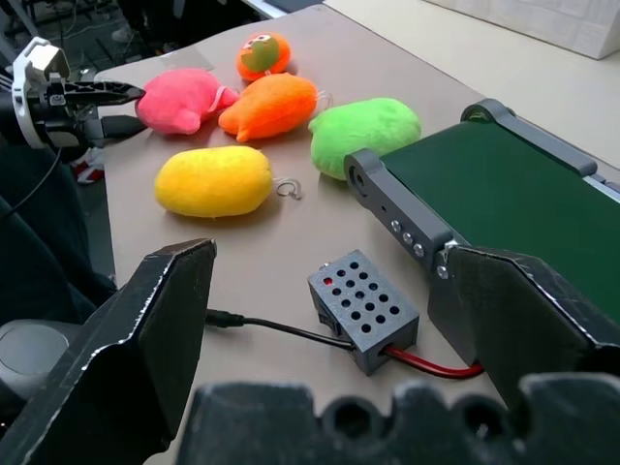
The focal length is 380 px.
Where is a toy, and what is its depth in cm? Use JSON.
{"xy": [380, 125], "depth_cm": 30.7}
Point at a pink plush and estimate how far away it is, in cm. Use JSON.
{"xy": [181, 99], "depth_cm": 40.0}
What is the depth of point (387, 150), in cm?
30.3
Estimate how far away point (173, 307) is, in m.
0.071
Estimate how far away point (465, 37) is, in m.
0.501
